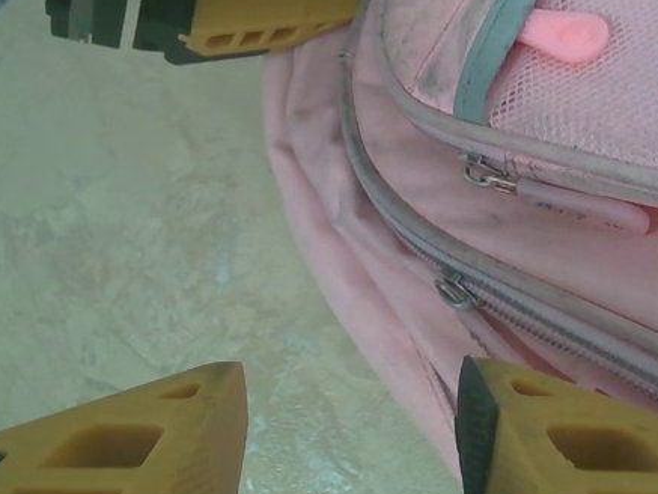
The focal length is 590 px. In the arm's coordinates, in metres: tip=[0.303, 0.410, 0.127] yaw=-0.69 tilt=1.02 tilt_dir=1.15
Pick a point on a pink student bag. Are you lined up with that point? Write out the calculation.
Pink student bag: pixel (612, 223)
Spot straight below the gripper: (501, 440)
Gap right in the image ≈ 0.044 m
Gap up in the image ≈ 0.040 m
Image right, in the arm's axes = (cos(yaw), sin(yaw)) = (cos(-0.69), sin(-0.69)) = (0.771, -0.637)
Image up, in the arm's axes = (-sin(yaw), cos(yaw)) = (0.637, 0.771)
Move = gap right × image right + gap up × image up = 0.044 × (0.771, -0.637) + 0.040 × (0.637, 0.771) = (0.059, 0.003) m
Goal = tip + move = (0.303, 0.410) + (0.059, 0.003) = (0.362, 0.413) m
Distance to move = √(0.059² + 0.003²) = 0.059 m
Lined up (within 0.02 m)? 0.059 ≥ 0.02, so no
